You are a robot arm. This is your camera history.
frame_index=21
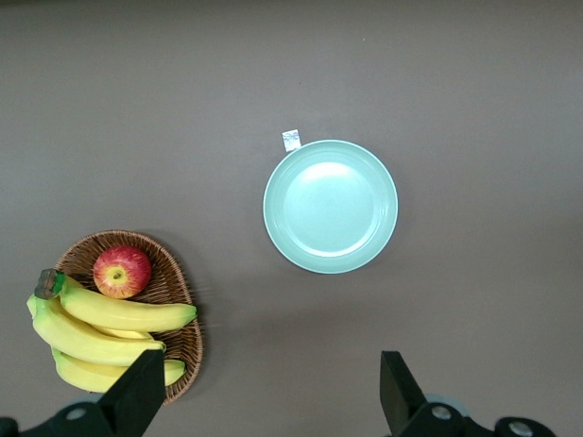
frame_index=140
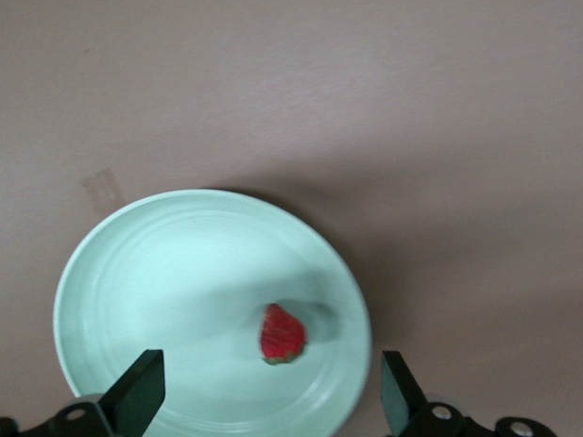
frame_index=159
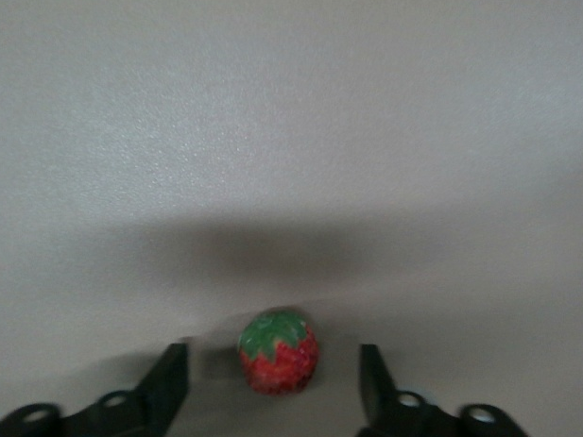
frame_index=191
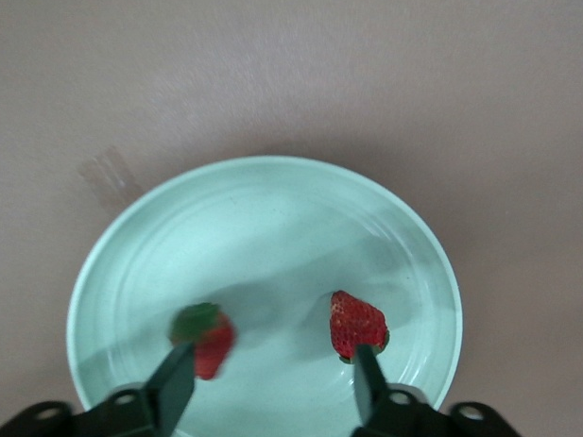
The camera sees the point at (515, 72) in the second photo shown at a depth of 210 mm.
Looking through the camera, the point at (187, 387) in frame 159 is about 156 mm away.
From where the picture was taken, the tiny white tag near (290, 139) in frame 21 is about 554 mm away.
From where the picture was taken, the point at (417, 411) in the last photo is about 105 mm away.
